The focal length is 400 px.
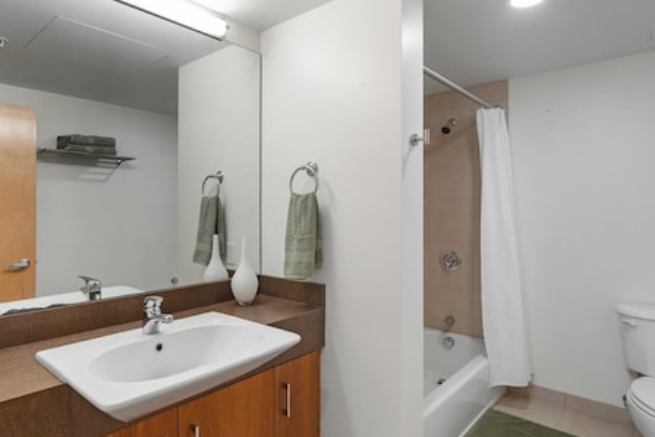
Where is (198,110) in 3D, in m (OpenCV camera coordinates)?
(-0.63, -0.53, 1.89)

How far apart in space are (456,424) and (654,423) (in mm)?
868

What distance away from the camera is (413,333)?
1658 millimetres

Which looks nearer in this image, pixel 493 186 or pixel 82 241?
pixel 82 241

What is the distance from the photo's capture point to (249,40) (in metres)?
2.00

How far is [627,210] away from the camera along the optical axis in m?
2.46

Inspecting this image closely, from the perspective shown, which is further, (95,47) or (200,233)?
(200,233)

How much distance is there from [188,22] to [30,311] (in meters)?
1.31

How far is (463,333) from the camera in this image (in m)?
3.01

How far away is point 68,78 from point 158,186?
539 mm

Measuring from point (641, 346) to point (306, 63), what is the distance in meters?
2.34

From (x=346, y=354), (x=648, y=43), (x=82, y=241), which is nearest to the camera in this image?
(x=82, y=241)

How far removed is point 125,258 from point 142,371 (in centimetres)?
50

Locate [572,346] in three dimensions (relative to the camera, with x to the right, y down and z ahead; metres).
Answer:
(1.56, 0.82, 2.66)

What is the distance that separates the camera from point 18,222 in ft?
4.38

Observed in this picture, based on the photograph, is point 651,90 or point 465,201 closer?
point 651,90

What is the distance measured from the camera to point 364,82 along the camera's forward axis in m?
1.66

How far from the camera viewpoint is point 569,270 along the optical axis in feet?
8.72

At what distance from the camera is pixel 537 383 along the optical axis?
2796mm

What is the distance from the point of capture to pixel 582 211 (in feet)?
8.54

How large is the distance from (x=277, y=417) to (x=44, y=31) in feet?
5.63

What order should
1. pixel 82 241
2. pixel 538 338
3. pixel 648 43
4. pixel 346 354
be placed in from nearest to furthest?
1. pixel 82 241
2. pixel 346 354
3. pixel 648 43
4. pixel 538 338

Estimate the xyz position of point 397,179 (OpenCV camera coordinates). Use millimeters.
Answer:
(269, -154, 1574)
